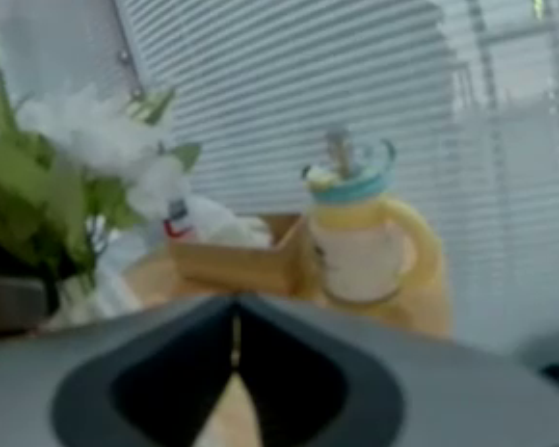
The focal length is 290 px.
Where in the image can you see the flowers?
[62,160]

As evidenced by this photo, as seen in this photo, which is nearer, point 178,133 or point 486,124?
point 486,124

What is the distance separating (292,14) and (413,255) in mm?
398

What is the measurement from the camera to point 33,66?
2.401 ft

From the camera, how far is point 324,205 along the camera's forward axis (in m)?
0.351

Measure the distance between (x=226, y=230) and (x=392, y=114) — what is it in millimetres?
320

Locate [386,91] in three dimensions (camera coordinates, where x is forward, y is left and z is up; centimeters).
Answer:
(40.9, -17.0, 19.3)

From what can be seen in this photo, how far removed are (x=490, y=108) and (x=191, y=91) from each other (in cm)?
53.8

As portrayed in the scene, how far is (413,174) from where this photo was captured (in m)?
0.457

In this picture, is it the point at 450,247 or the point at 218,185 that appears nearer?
the point at 450,247

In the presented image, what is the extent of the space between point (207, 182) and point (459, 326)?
1.846ft

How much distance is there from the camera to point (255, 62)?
0.463m

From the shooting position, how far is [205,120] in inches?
22.29

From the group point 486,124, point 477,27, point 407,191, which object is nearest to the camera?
point 477,27

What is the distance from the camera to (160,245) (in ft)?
2.297

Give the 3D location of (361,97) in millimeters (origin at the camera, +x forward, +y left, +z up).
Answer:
(429, -135, 193)

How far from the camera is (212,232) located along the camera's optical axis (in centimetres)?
47.9

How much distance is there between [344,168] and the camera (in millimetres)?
343
